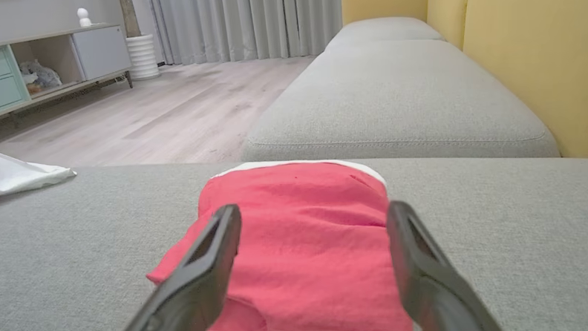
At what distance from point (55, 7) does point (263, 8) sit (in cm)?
172.7

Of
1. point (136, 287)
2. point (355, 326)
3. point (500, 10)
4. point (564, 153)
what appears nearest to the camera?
point (355, 326)

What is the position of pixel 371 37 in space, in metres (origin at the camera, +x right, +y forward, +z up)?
(0.363, 1.721, 0.596)

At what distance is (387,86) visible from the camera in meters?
0.773

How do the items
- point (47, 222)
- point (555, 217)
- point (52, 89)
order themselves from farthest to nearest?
point (52, 89) → point (47, 222) → point (555, 217)

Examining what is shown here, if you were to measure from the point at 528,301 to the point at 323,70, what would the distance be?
915 mm

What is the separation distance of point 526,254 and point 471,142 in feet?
1.169

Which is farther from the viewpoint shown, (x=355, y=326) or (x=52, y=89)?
(x=52, y=89)

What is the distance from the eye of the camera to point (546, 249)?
10.07 inches

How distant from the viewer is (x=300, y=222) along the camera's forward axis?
23.4 cm

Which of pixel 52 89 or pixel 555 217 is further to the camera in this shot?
pixel 52 89

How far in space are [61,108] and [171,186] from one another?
8.837 ft

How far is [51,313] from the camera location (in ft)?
0.829

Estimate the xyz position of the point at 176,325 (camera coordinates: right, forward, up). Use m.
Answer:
(-0.023, 0.070, -0.031)

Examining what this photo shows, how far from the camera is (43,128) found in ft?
7.234

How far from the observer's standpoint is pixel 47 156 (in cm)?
177.3

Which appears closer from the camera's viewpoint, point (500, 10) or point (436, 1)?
point (500, 10)

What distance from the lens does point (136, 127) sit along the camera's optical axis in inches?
80.02

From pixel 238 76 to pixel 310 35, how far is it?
1024mm

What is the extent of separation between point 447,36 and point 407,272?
183.1cm

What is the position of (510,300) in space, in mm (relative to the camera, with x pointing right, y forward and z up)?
(136, 217, -84)

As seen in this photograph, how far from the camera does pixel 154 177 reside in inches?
17.98

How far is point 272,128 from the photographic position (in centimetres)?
69.1
